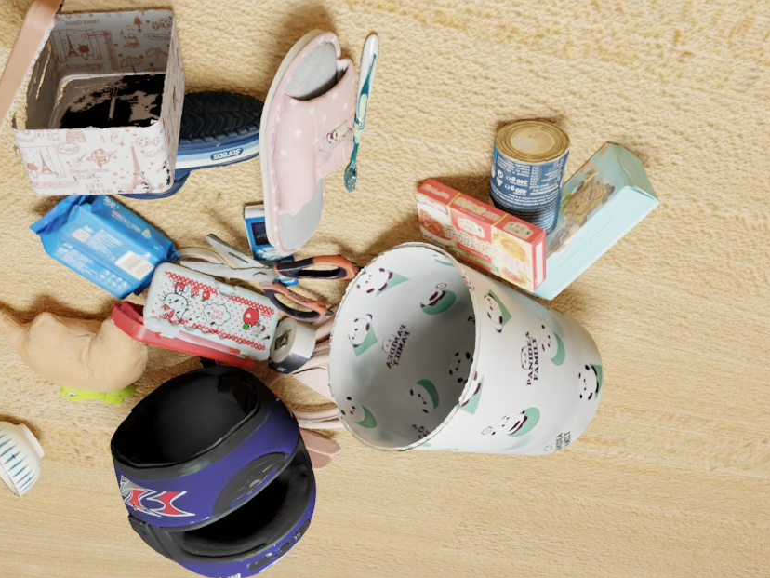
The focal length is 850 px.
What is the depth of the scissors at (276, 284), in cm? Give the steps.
Edge pixels: (207, 242), (359, 268)
Physical size parallel to the image plane: about 18.2 cm
Size in pixels = sqrt((359 - 207)^2 + (268 - 242)^2) = 154 px
Depth = focal length * physical size / size in pixels = 850 * 18.2 / 154 = 100.5 cm
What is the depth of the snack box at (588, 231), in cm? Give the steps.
Edge pixels: (532, 292), (651, 185)
Physical size parallel to the image plane: about 17.5 cm
Size in pixels = sqrt((651 - 532)^2 + (292 - 185)^2) = 160 px
Depth = focal length * physical size / size in pixels = 850 * 17.5 / 160 = 93.0 cm
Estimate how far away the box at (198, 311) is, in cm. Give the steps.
Edge pixels: (146, 296), (272, 341)
Physical size parallel to the image plane: about 16.3 cm
Size in pixels = sqrt((272 - 146)^2 + (341 - 296)^2) = 134 px
Depth = focal length * physical size / size in pixels = 850 * 16.3 / 134 = 103.4 cm
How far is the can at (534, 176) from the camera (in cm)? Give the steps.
Edge pixels: (538, 120), (521, 218)
Physical size parallel to the image plane: about 10.5 cm
Size in pixels = sqrt((538 - 521)^2 + (218 - 120)^2) = 99 px
Depth = focal length * physical size / size in pixels = 850 * 10.5 / 99 = 90.2 cm
